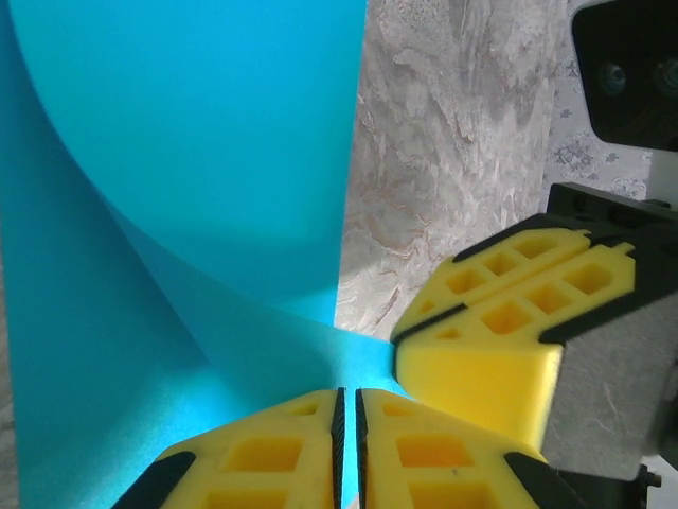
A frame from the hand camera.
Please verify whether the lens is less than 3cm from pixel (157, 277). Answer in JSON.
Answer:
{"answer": false}
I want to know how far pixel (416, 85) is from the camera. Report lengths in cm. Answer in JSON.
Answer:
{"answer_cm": 17.9}
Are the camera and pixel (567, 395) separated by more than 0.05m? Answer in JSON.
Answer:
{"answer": true}
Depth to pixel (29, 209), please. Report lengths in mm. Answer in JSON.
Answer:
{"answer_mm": 65}
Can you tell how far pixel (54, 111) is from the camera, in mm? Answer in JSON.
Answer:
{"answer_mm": 66}
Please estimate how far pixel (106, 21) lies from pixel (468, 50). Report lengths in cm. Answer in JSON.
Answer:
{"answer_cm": 20.6}
